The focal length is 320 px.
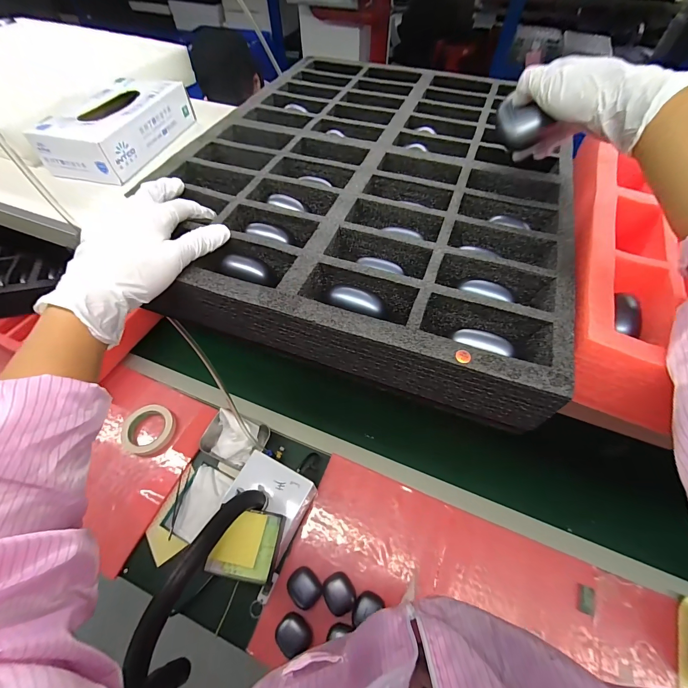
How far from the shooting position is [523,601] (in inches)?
21.99

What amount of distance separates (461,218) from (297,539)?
24.69 inches

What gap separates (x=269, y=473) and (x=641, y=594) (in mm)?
695

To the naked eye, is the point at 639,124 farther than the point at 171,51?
No

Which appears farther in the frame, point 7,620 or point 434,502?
point 434,502

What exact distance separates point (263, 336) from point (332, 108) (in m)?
0.367

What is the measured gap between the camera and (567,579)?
586mm

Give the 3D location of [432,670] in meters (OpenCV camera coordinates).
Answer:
(0.062, 0.232, 0.229)

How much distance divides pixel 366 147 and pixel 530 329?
0.286 meters

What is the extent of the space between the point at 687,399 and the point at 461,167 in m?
0.293

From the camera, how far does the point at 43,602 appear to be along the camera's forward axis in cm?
21.7

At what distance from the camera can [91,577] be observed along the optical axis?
25.5 centimetres

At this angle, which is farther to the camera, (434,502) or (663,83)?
(434,502)

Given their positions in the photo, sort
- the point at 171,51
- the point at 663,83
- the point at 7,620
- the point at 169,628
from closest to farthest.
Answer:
the point at 7,620
the point at 663,83
the point at 169,628
the point at 171,51

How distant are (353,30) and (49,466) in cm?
286.2

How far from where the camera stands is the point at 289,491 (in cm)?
59.4

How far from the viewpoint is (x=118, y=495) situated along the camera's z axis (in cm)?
67.9

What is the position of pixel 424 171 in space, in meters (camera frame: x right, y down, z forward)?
(0.095, -0.203, 0.381)

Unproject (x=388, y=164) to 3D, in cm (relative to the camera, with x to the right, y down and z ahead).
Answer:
(5.3, -21.4, 38.4)

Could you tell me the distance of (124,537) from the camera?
0.636 metres

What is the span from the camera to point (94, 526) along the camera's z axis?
0.637 metres

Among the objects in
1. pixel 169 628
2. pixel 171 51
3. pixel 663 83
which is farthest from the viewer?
pixel 171 51

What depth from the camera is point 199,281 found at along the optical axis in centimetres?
26.8
